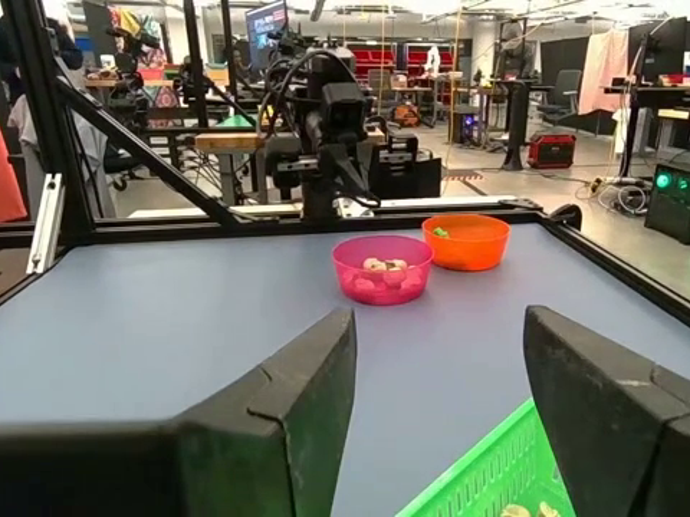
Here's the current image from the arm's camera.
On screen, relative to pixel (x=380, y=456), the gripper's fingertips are higher.
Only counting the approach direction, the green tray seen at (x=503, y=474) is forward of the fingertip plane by 0.105 metres.
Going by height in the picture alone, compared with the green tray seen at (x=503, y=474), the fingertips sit higher.
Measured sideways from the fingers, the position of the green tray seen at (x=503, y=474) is 0.050 metres to the right.
